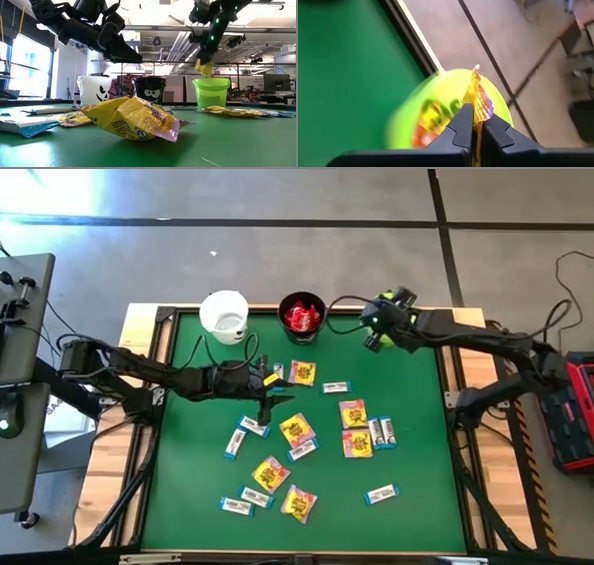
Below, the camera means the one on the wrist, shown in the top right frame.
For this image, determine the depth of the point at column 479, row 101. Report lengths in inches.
Depth: 3.8 inches.
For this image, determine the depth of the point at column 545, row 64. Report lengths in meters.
Looks like 2.589 meters.
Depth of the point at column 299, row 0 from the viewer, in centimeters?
Roughly 22.1 centimeters from the viewpoint.
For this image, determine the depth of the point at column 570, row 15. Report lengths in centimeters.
It's about 379.9 centimeters away.
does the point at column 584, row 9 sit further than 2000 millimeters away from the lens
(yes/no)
yes
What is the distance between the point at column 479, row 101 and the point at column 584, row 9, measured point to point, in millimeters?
roughly 4947 millimeters
